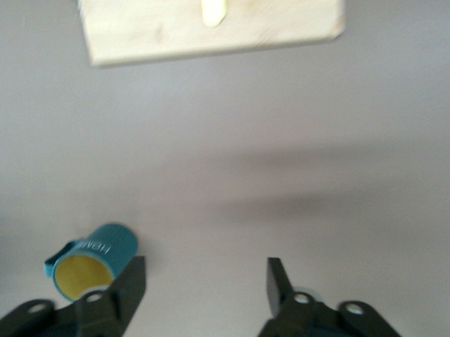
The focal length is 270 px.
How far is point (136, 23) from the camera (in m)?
0.37
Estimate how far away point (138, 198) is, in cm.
42.7
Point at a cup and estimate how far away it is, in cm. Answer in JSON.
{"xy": [88, 263], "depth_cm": 36.2}
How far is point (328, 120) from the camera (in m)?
0.39
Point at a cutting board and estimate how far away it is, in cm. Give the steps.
Location: (125, 31)
Edge pixels: (84, 32), (340, 32)
Size in the image = 340 − 84 = 256 px
True size ≈ 34.9 cm
Distance from the camera = focal length × true size ÷ size in the image = 270 × 34.9 ÷ 256 = 36.8 cm
